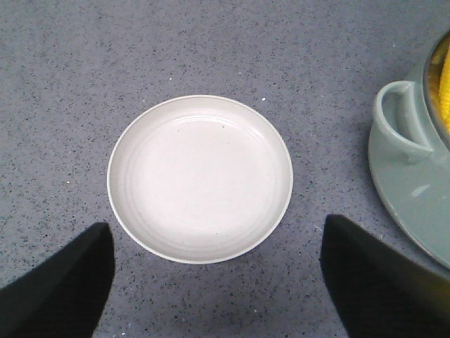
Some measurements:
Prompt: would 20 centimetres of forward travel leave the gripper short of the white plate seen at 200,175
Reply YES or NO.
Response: YES

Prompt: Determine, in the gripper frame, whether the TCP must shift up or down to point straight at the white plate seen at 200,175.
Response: Down

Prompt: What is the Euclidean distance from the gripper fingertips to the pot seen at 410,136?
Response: 9.6 inches

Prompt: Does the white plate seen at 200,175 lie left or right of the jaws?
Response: Left

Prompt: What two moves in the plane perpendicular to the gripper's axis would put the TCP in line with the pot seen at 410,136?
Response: 6.5 inches to the right and 0.9 inches down

